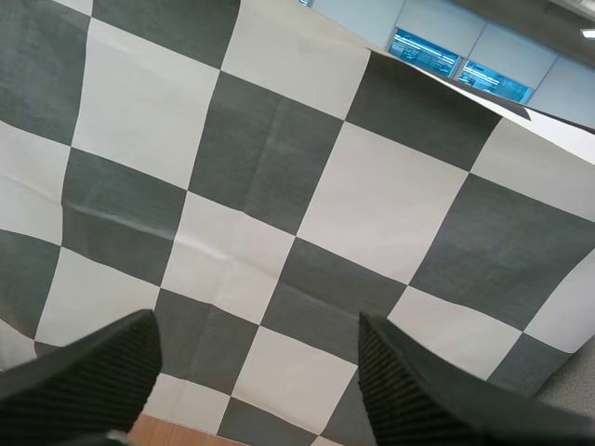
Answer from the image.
How far into the scene is the spot at x=199, y=325, counting from the camera? Answer in a sentence.
Answer:
The camera is separated from the spot at x=199, y=325 by 54.3 centimetres.
Looking at this photo, what's the depth of the spot at x=241, y=144? Answer in a sentence.
Answer:
The range from the camera to the spot at x=241, y=144 is 41.9 centimetres.
Less than 30 centimetres from the camera: is that where the spot at x=458, y=337 is? Return a boolean.
Answer:
false
Next: the spot at x=106, y=228 or the spot at x=199, y=137, which is closer to the camera? Answer in a sentence.
Answer:
In the comparison between the spot at x=106, y=228 and the spot at x=199, y=137, the closer to the camera is the spot at x=199, y=137.
